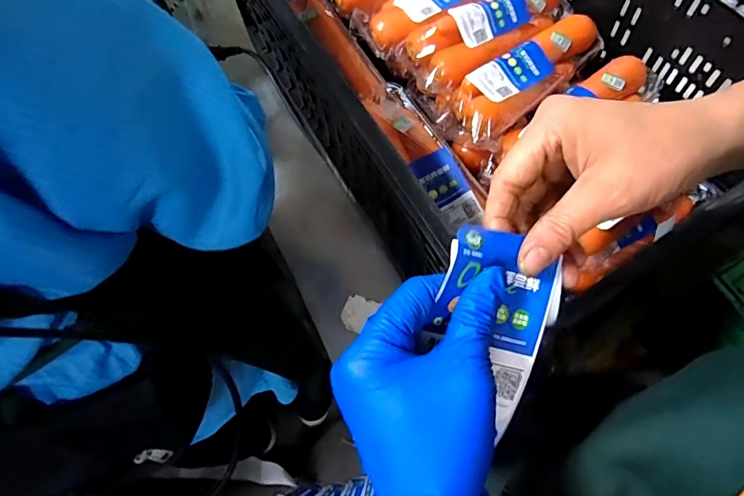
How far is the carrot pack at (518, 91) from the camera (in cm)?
56.3
